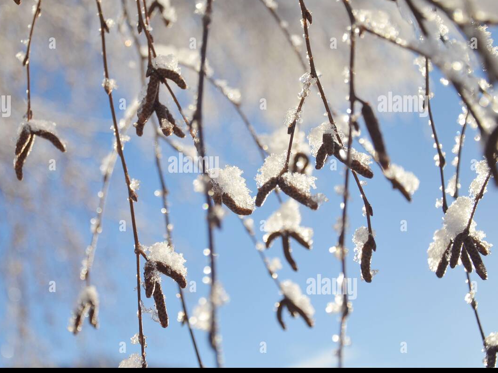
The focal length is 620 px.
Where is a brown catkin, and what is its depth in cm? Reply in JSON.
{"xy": [375, 135], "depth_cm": 24.8}
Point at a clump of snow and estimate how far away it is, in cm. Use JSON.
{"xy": [449, 229], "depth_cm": 25.7}
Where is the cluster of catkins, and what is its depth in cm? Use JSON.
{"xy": [157, 286], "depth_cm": 25.5}
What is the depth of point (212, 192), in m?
0.250
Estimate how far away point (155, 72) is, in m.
0.246
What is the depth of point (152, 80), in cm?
24.6
